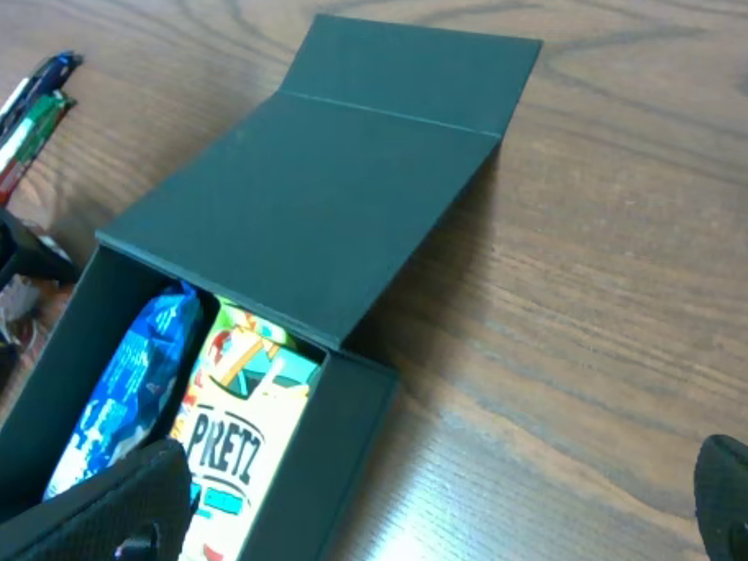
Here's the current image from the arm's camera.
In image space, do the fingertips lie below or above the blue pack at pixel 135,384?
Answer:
below
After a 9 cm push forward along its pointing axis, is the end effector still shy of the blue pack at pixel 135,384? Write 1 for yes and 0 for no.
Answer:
1
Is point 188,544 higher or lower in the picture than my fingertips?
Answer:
lower
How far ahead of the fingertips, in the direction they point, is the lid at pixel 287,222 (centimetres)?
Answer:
23.5 cm
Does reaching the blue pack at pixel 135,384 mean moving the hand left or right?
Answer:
left
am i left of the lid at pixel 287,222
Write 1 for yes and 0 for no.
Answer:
0
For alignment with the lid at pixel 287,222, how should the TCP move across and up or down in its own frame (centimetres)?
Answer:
9.0 cm left, 2.8 cm down
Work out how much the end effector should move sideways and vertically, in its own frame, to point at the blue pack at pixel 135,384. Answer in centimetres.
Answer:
19.8 cm left, 13.2 cm down
